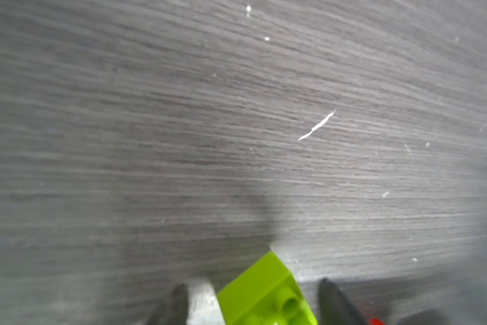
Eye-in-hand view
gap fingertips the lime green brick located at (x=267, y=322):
0.4 inches
